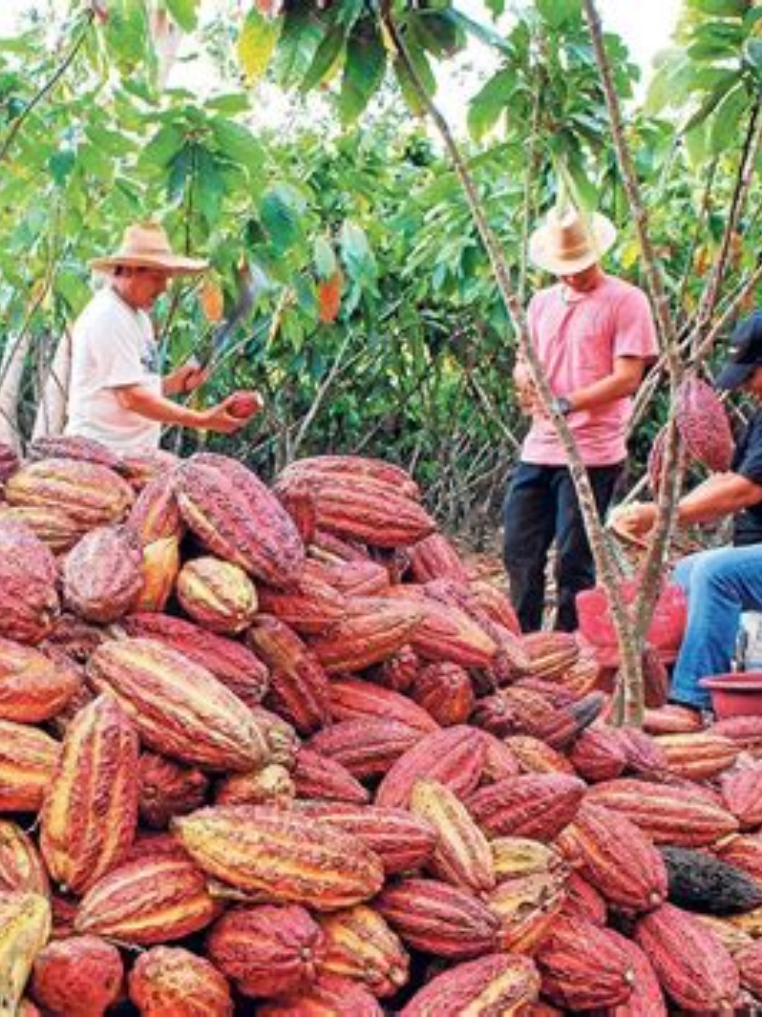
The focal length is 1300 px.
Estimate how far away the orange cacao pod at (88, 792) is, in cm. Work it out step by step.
Opposite edges: (120, 703), (62, 892)
Physical size ≈ 24.6 cm
Size in pixels = sqrt((120 - 62)^2 + (892 - 703)^2) = 198 px
Depth = focal length * physical size / size in pixels = 1300 * 24.6 / 198 = 161.5 cm
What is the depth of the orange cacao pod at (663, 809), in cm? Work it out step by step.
Opposite edges: (586, 797), (739, 824)
Physical size ≈ 25.6 cm
Size in pixels = sqrt((739 - 586)^2 + (824 - 797)^2) = 155 px
Depth = focal length * physical size / size in pixels = 1300 * 25.6 / 155 = 214.7 cm
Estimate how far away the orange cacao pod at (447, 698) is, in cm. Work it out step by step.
Opposite edges: (411, 694), (474, 694)
Physical size ≈ 10.4 cm
Size in pixels = 474 - 411 = 63 px
Depth = focal length * physical size / size in pixels = 1300 * 10.4 / 63 = 214.6 cm
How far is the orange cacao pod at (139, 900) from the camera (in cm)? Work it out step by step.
Opposite edges: (73, 924), (223, 899)
Physical size ≈ 18.1 cm
Size in pixels = sqrt((223 - 73)^2 + (924 - 899)^2) = 152 px
Depth = focal length * physical size / size in pixels = 1300 * 18.1 / 152 = 154.8 cm
